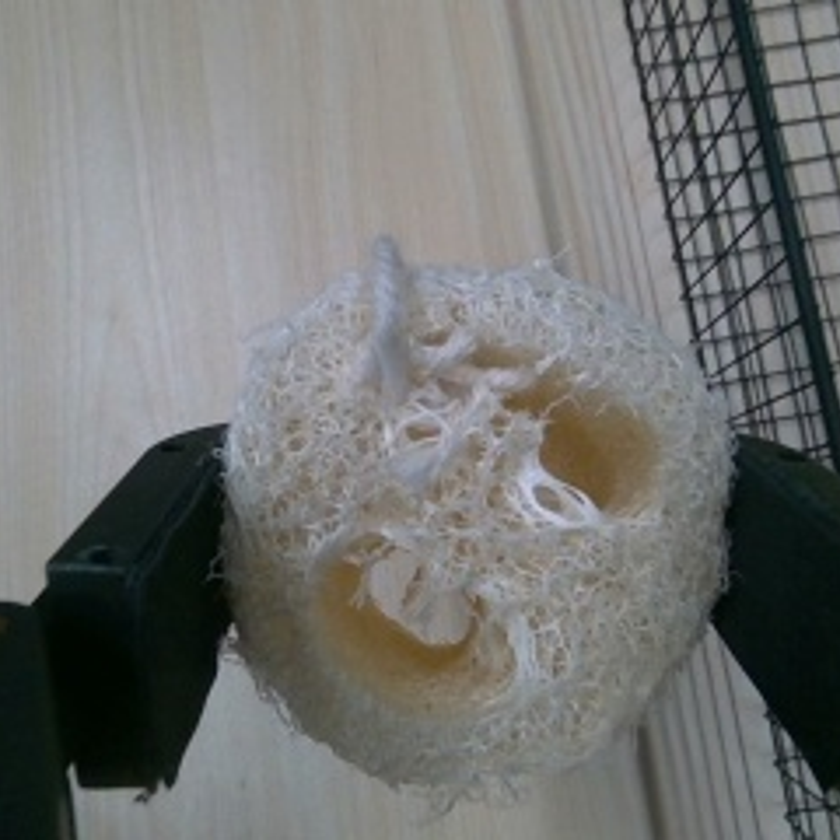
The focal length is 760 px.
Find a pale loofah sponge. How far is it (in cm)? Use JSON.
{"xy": [481, 439], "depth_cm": 7.1}
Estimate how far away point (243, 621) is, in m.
0.08
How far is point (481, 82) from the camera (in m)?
0.25
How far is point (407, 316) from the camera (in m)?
0.07
